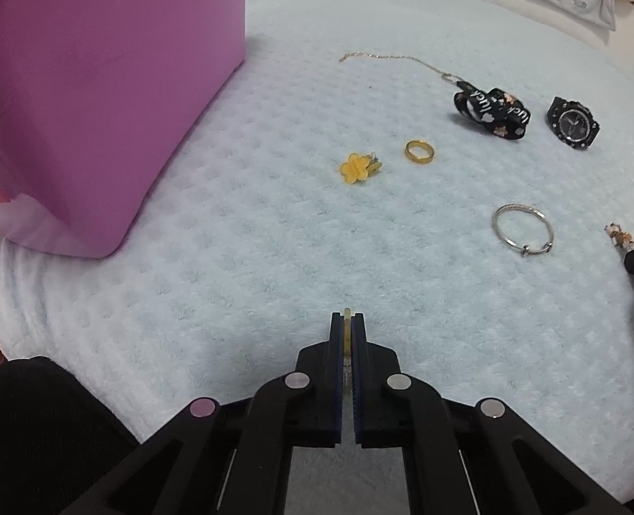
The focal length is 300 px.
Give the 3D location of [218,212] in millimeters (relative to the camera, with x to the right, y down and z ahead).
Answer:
(-61, -27, 178)

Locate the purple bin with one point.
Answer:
(77, 89)

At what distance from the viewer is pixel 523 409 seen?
0.11 metres

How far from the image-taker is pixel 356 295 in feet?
0.48

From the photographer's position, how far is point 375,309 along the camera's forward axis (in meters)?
0.14

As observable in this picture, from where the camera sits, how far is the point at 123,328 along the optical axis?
141mm

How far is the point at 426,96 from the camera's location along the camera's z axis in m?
0.25

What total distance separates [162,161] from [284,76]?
16.3 centimetres

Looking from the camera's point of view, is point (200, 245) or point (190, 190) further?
point (190, 190)

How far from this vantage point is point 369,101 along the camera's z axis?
0.790 feet

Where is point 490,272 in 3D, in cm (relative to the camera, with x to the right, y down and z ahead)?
(9.9, 0.9, 15.2)

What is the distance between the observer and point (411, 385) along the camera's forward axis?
0.231 feet

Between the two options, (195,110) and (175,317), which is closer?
(175,317)

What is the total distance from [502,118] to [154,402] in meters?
0.32

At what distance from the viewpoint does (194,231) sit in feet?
0.56

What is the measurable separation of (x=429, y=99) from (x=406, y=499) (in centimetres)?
31.1

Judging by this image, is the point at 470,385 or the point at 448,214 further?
the point at 448,214

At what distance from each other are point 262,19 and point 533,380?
60.6cm
